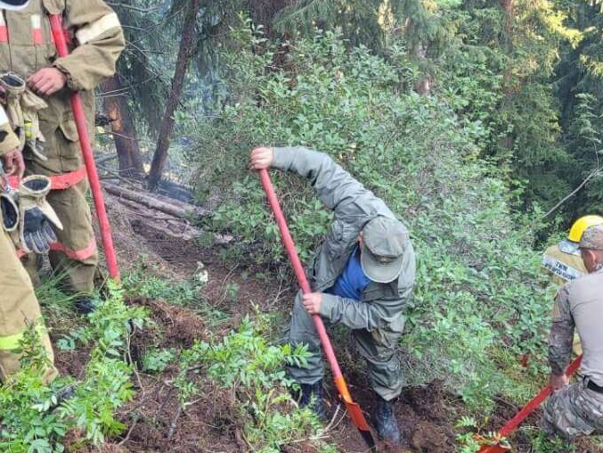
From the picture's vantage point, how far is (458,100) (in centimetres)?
627

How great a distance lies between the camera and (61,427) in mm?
2065

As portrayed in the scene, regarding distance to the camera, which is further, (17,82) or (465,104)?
(465,104)

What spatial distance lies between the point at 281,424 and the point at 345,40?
580 centimetres

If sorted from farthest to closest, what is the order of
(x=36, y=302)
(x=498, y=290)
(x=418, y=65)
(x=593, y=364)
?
(x=418, y=65)
(x=498, y=290)
(x=593, y=364)
(x=36, y=302)

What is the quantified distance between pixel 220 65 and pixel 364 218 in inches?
213

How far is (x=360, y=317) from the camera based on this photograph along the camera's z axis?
4.05 meters

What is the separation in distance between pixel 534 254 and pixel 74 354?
166 inches

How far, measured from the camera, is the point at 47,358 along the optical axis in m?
2.37

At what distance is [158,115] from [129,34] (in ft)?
5.40

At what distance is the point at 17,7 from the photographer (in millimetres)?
2537

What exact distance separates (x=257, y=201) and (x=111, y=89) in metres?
6.06

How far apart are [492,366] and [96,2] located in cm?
430

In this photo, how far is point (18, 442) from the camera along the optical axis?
2.02 m

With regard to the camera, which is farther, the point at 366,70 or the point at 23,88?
the point at 366,70

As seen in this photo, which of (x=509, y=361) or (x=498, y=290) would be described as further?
(x=509, y=361)

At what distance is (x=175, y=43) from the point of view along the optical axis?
34.9ft

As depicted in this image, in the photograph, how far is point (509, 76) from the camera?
48.5 ft

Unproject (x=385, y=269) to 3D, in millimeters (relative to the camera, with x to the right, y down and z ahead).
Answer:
(504, 259, 3850)

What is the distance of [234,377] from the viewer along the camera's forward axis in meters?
2.83

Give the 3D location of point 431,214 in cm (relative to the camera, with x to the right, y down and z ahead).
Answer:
(106, -10, 520)

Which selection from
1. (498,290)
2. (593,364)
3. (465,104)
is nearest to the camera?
(593,364)

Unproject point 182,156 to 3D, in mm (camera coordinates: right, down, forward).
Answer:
(-1195, -701, 6261)
